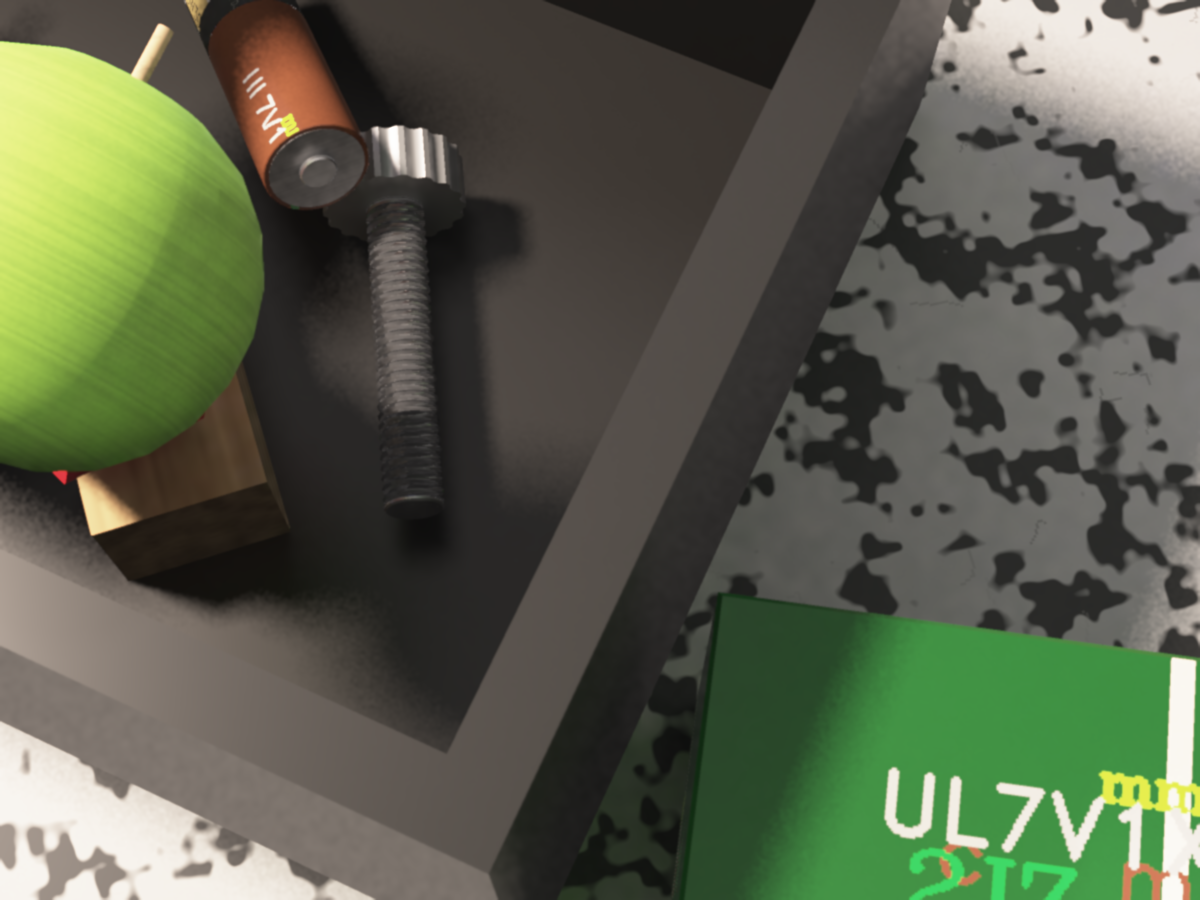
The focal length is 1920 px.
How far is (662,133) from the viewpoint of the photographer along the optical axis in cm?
41.1

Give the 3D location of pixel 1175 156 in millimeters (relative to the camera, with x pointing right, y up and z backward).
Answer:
(124, 63, -413)

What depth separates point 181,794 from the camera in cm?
33.7

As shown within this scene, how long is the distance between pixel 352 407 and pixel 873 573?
0.110 m

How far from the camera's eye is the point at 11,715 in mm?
345

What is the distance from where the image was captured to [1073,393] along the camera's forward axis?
39.3cm

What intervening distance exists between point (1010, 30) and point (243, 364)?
18.2 centimetres

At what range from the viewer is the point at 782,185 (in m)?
0.275

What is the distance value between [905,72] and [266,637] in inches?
6.33

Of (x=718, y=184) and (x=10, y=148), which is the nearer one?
(x=10, y=148)

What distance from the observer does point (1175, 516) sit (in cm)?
38.4

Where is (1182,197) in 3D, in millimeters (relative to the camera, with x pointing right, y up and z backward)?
(124, 54, -409)

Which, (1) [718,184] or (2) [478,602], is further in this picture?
(1) [718,184]

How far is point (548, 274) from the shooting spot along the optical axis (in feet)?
1.311

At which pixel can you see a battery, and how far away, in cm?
(283,99), 36.4 cm

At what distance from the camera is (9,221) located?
250 mm

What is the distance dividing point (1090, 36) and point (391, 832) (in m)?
0.263
